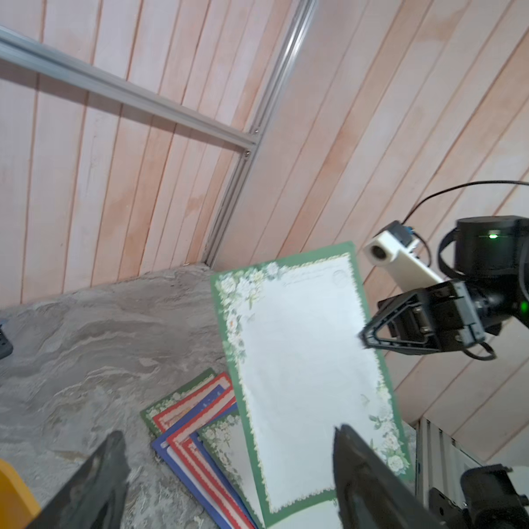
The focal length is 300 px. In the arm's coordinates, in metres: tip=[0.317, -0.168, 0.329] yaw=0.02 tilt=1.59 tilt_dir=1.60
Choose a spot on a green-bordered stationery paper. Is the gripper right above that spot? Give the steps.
Green-bordered stationery paper: pixel (310, 382)
Where the gripper would land: below the picture
Offset right in the picture ≈ 0.118 m
Offset up in the picture ≈ 0.154 m
Picture right, in the arm's axes = (cos(yaw), sin(yaw)) = (cos(0.02), sin(0.02)) = (1.000, 0.020)
Picture up, in the arm's axes = (-sin(yaw), cos(yaw)) = (-0.020, 1.000)
Move = offset right · picture right + offset up · picture up = 0.118 · (1.000, 0.020) + 0.154 · (-0.020, 1.000) = (0.115, 0.156) m
New position = tip + move = (0.317, -0.168) + (0.115, 0.156) = (0.432, -0.012) m
Distance to move = √(0.115² + 0.156²) = 0.194 m
Lined up (within 0.02 m)? 0.194 ≥ 0.02, so no
